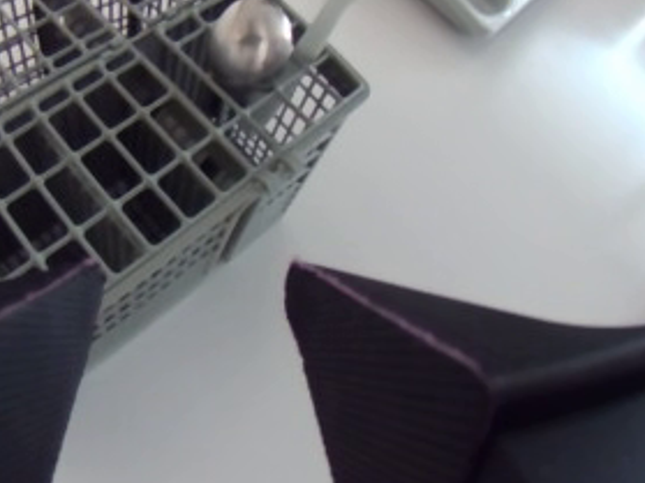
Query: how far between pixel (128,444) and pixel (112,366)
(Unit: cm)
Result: Best guess: 4.1 cm.
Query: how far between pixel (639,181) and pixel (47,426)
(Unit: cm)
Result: Best guess: 50.4 cm.
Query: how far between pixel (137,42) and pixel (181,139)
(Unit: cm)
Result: Best guess: 4.4 cm.
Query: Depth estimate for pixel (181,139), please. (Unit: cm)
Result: It's roughly 16.9 cm from the lens.
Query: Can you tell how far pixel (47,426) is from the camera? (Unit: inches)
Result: About 2.9 in.
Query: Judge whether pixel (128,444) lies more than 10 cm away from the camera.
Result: yes
